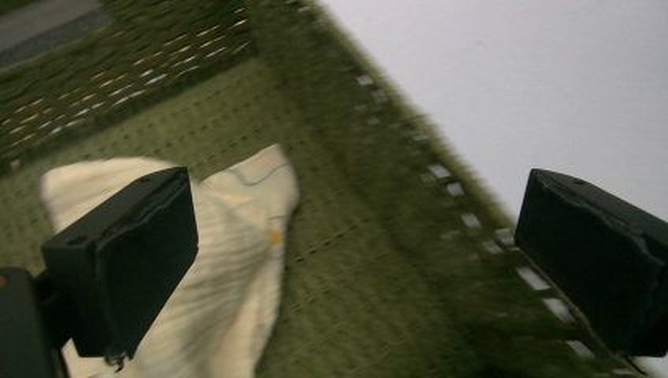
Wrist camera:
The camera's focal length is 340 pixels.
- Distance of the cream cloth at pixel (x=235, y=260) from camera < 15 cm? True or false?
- False.
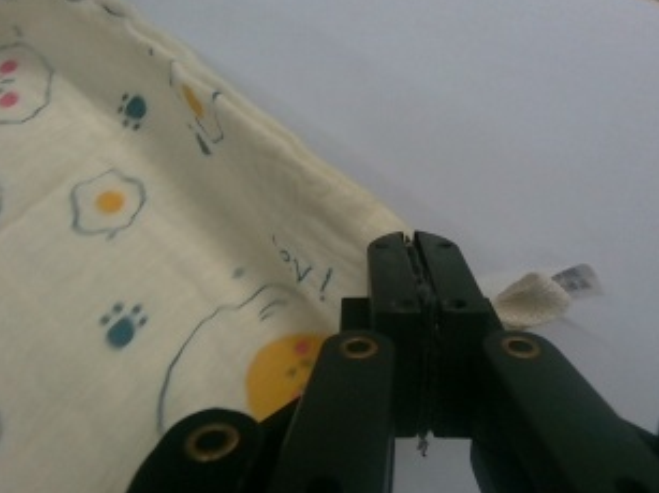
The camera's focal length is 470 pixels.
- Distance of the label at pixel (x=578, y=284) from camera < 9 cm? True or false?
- False.
